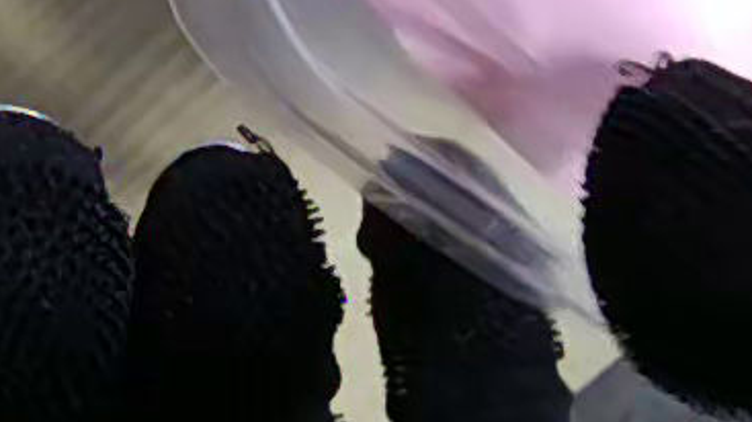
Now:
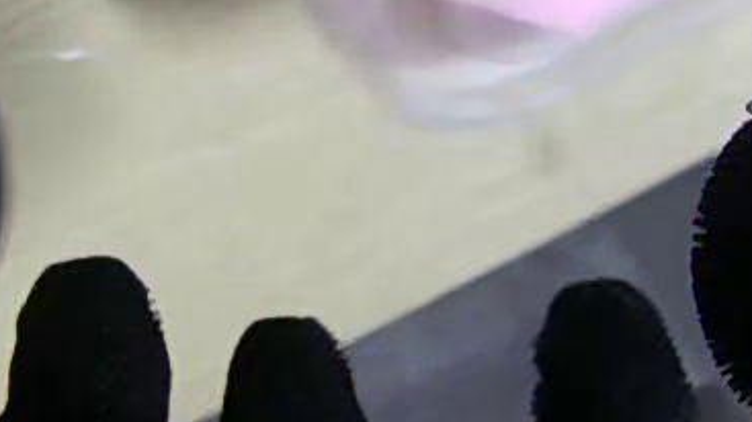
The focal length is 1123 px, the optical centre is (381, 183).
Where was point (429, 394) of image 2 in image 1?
hidden
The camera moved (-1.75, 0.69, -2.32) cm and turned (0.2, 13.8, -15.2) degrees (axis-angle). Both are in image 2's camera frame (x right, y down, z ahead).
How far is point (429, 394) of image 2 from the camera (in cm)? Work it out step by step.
Match in image 1: hidden, so can't triangulate
Estimated depth ≈ 41.1 cm
